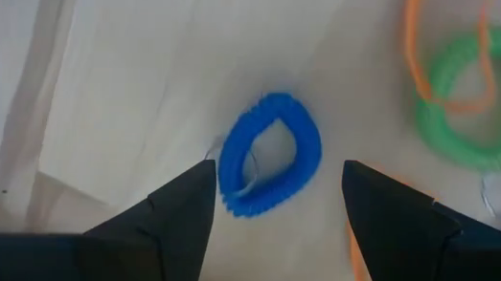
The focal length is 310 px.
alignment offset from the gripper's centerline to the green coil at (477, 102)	right by 75 mm, then up by 22 mm
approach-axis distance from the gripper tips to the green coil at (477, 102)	15 mm
